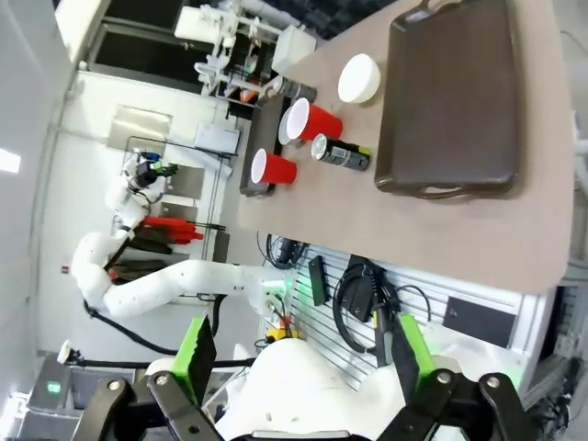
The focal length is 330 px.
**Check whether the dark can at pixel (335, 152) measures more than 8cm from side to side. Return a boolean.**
false

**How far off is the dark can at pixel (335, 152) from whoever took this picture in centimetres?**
61.6cm

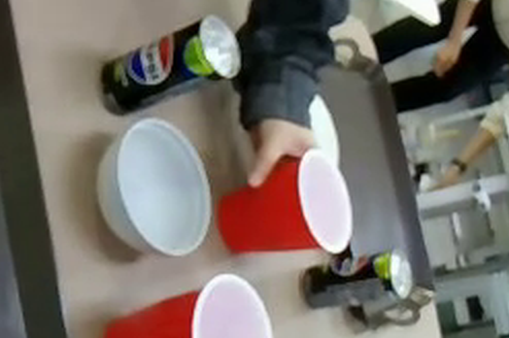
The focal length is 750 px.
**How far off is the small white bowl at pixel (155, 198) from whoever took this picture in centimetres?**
65.1cm

